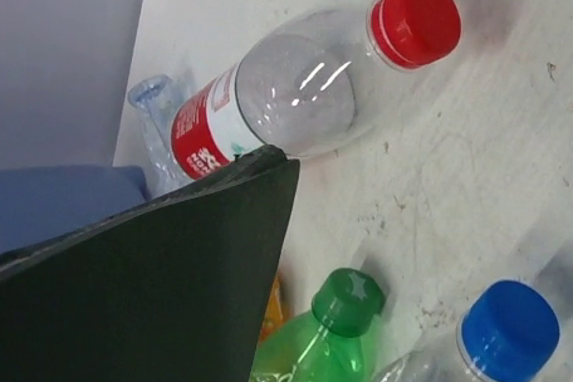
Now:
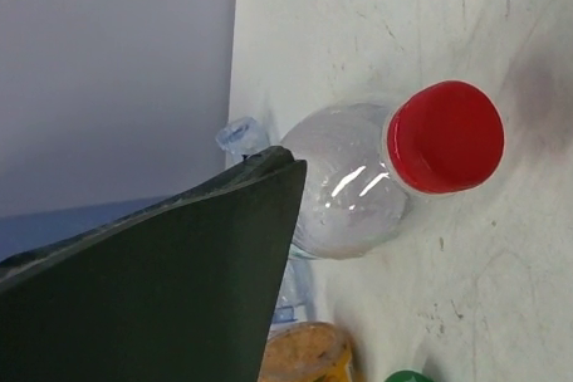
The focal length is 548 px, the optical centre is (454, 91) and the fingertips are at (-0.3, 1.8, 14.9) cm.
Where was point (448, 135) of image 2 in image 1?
[425, 12]
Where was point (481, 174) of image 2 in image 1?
[446, 48]
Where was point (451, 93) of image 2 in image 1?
out of view
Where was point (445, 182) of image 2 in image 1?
[420, 50]
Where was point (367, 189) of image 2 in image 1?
[329, 81]
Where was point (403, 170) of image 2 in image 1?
[385, 43]
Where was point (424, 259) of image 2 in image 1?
[367, 167]
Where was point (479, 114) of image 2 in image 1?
[446, 1]
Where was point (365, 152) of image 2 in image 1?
[325, 51]
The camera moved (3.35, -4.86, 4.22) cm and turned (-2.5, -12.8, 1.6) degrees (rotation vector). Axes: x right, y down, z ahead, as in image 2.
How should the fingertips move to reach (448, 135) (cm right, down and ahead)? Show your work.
Match in image 1: (425, 12)
Lens distortion: small
Corrected for the turn = (425, 12) rotated by (2.5, 12.8, -1.6) degrees = (546, -15)
Shift in y = -15 − 135 = -150 px
Pixels from centre = -15 − 91 = -106 px
Depth = (focal length × move down − pixels from centre × move ahead) / shift = (548 × (-4.86) − (-106) × 4.22) / (-150) = (-2663.28 − (-447.32)) / (-150) = -2215.96 / (-150) = 14.8 cm
Right of the camera = (x − centre x) × depth / focal length = (448 − 454) × 14.8 / 548 = -0.2 cm
Down from the camera = (y − centre y) × depth / focal length = (135 − 91) × 14.8 / 548 = 1.2 cm
Offset = (right, down, depth) − fingertips = (-0.2, 1.2, 14.8) − (-0.3, 1.8, 14.9) = (0.1, -0.6, -0.1) cm
Between the fingers? yes
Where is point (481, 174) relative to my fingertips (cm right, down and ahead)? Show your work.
Match in image 1: (446, 48)
Lens distortion: small
Corrected for the turn = (446, 48) rotated by (2.5, 12.8, -1.6) degrees = (569, 21)
Shift in y = 21 − 174 = -153 px
Pixels from centre = 21 − 91 = -70 px
Depth = (focal length × move down − pixels from centre × move ahead) / shift = (548 × (-4.86) − (-70) × 4.22) / (-153) = (-2663.28 − (-295.4)) / (-153) = -2367.88 / (-153) = 15.5 cm
Right of the camera = (x − centre x) × depth / focal length = (481 − 454) × 15.5 / 548 = 0.8 cm
Down from the camera = (y − centre y) × depth / focal length = (174 − 91) × 15.5 / 548 = 2.3 cm
Offset = (right, down, depth) − fingertips = (0.8, 2.3, 15.5) − (-0.3, 1.8, 14.9) = (1.1, 0.5, 0.6) cm
Between the fingers? yes
